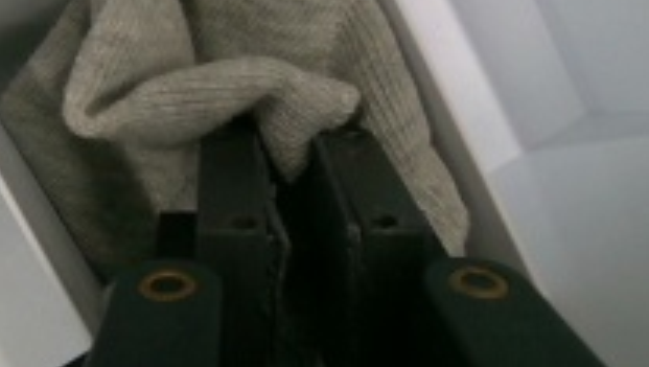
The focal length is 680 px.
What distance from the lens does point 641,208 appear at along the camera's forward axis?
120 millimetres

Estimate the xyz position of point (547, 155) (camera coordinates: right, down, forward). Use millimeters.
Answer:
(48, -7, 158)

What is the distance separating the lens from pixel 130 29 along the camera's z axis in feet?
0.25

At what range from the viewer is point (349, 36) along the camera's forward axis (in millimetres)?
86

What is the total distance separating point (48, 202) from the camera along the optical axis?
0.09m

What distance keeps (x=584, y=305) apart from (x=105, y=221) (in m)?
0.07

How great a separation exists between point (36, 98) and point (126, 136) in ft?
0.06

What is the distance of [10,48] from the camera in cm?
11.1

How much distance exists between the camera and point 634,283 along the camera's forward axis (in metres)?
0.10

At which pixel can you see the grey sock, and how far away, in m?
[224, 64], 0.082 m

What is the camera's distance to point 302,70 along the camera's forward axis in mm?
85

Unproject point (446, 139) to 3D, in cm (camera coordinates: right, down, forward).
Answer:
(1.6, -0.6, 9.3)

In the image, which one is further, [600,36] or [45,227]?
[600,36]

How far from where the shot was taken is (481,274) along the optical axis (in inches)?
2.71

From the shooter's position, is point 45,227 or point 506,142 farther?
point 506,142

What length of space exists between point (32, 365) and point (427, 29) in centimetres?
11.0

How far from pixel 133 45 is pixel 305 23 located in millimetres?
21

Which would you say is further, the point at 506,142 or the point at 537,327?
the point at 506,142
